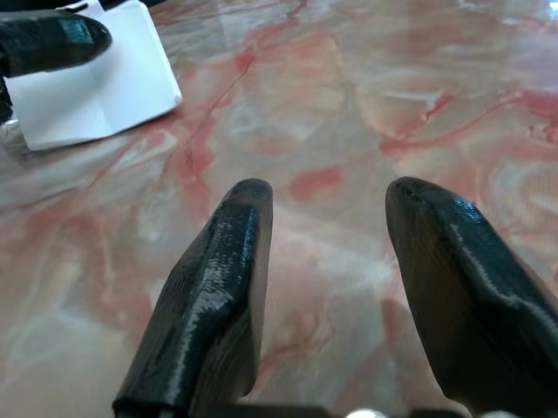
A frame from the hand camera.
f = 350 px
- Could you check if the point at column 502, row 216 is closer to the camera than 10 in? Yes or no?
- yes
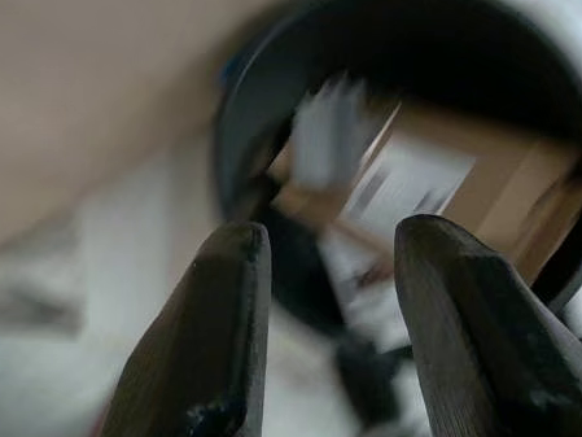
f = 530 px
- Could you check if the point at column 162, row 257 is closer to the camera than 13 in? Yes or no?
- no
